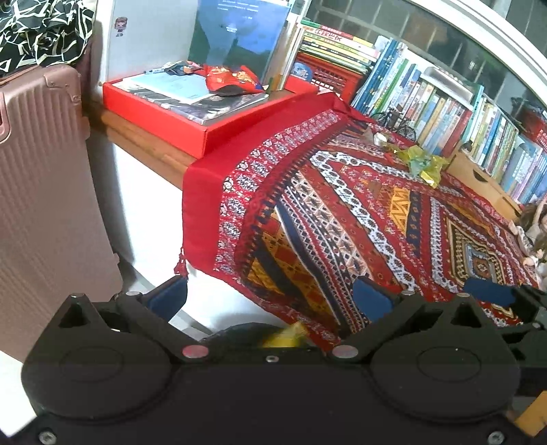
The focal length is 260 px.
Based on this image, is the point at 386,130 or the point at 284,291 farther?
the point at 386,130

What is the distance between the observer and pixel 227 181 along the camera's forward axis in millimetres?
311

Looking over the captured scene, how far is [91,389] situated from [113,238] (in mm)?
836

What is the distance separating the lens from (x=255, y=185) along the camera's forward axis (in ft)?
1.064

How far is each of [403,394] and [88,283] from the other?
726 mm

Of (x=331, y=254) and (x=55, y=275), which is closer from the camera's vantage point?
(x=331, y=254)

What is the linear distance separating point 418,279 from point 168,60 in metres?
0.635

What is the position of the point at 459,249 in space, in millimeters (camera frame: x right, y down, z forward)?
(363, 62, 394)

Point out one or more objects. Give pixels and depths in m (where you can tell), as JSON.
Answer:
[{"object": "patterned red cloth", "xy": [308, 239], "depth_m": 0.307}, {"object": "pink suitcase", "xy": [44, 205]}]

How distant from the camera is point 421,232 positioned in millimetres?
384

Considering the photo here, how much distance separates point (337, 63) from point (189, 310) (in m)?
0.856

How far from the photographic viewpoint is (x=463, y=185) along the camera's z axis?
2.131ft

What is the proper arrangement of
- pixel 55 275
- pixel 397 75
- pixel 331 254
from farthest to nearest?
pixel 397 75 > pixel 55 275 > pixel 331 254

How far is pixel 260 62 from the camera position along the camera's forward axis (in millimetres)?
466

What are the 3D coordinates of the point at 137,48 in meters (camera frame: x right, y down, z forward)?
(-0.267, -0.337, 0.379)

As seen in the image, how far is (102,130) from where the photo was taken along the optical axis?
41.6 cm

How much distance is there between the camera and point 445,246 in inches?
14.78

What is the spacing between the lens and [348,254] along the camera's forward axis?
30.3 centimetres
